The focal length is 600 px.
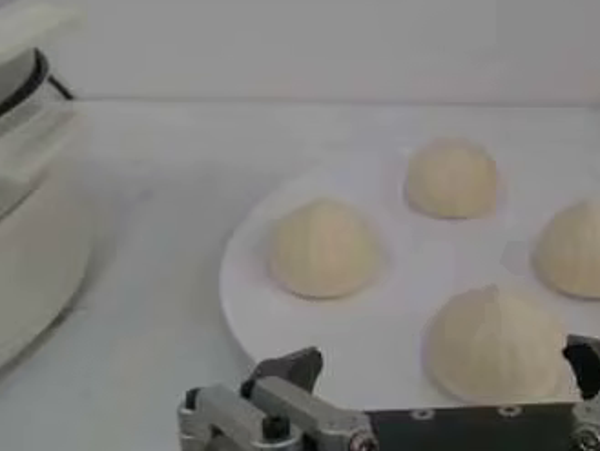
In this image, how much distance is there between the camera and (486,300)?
32.8cm

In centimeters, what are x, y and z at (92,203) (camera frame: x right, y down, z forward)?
(-17.8, -2.0, 57.0)

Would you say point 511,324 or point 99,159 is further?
point 99,159

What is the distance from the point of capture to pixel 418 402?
32.7 centimetres

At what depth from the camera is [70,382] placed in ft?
1.26

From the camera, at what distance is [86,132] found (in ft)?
2.32

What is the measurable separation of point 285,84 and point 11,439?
490mm

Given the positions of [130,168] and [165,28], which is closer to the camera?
[130,168]

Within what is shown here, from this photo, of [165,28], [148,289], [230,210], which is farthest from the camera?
[165,28]

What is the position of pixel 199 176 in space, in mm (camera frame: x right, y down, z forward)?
(-92, -47, 599)

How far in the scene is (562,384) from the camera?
30.7 cm

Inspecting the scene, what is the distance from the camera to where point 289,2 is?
2.206 ft

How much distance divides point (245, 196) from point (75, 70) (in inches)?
13.45

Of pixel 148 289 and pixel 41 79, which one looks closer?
pixel 41 79

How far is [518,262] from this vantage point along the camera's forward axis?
1.401 ft

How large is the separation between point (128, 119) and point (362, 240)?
399 mm

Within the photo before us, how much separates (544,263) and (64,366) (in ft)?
1.04

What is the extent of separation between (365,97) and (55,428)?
1.625ft

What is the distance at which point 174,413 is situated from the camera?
1.158 feet

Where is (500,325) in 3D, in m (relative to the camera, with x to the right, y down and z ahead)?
(0.111, 0.056, 0.319)

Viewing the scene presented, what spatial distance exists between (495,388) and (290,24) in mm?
498

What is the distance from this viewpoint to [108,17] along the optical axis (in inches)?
28.57

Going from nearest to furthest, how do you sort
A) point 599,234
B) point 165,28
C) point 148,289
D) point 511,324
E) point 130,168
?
point 511,324 → point 599,234 → point 148,289 → point 130,168 → point 165,28
